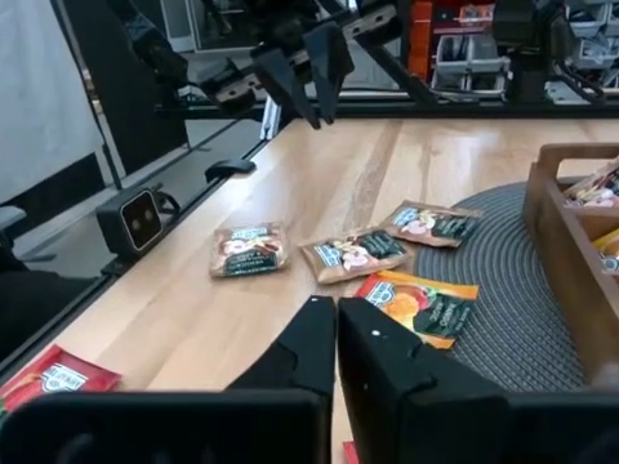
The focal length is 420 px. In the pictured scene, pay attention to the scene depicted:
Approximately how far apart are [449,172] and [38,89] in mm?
2284

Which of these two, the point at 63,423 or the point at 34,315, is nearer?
the point at 63,423

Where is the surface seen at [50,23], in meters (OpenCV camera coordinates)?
(-1.331, -1.072, 2.077)

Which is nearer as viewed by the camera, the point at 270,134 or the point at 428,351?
the point at 428,351

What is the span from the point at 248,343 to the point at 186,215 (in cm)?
20.6

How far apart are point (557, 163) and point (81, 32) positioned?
261.5 cm

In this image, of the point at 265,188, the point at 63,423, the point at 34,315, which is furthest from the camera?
the point at 34,315

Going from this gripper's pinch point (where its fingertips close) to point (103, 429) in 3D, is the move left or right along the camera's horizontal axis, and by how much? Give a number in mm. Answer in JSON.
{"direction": "left", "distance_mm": 24}

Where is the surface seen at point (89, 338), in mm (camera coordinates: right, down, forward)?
(-150, 72, 276)

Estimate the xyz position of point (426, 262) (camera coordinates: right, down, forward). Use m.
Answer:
(0.090, 0.023, 0.326)

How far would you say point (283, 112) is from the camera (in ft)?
2.325

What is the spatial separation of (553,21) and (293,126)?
1.249 feet

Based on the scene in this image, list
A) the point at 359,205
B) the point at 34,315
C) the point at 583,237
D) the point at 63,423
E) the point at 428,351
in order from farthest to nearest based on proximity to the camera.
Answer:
the point at 34,315 → the point at 359,205 → the point at 583,237 → the point at 428,351 → the point at 63,423

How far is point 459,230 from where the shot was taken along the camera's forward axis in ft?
1.161

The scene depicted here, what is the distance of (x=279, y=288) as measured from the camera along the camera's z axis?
312 mm

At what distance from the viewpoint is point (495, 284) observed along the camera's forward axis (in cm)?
29.6

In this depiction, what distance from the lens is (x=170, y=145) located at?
3087 millimetres

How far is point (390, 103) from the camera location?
2.211 feet

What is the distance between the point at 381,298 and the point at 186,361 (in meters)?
0.133

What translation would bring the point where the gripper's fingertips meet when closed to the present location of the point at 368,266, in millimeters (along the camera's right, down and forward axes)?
(38, 7, 211)

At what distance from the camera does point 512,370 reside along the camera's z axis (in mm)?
231

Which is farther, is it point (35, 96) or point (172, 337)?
point (35, 96)

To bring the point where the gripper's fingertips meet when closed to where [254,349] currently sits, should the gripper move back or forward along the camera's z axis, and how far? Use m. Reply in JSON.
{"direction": "forward", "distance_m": 0.148}

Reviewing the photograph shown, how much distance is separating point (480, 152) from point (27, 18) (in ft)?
7.682

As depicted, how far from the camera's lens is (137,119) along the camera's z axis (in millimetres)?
2738

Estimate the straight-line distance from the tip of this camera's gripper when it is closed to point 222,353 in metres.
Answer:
0.169

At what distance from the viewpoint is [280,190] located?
46.7 centimetres
